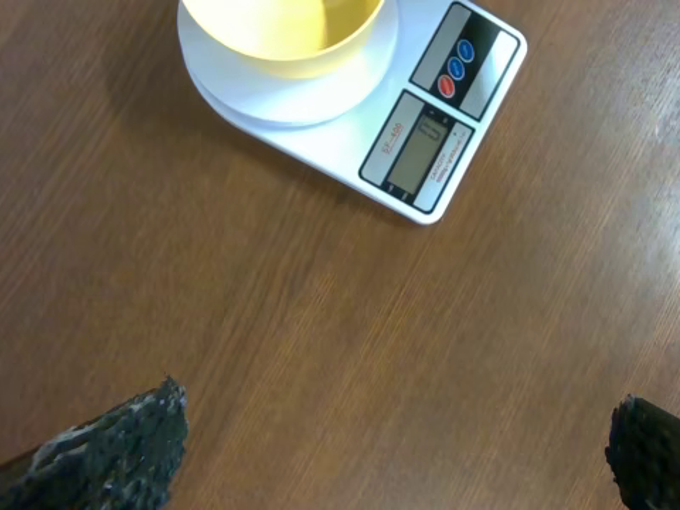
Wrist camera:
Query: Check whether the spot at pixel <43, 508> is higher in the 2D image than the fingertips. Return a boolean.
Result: False.
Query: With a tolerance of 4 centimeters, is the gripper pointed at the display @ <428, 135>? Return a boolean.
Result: true
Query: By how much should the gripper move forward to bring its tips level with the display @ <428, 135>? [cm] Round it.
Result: 24 centimeters forward.
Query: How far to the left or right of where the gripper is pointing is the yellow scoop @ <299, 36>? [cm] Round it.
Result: That's 7 centimeters left.
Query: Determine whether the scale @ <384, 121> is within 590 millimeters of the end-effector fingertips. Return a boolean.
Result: true
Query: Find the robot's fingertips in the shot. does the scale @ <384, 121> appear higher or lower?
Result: The scale @ <384, 121> is higher in the shot.
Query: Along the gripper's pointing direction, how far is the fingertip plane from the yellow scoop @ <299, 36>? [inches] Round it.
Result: 10 inches.
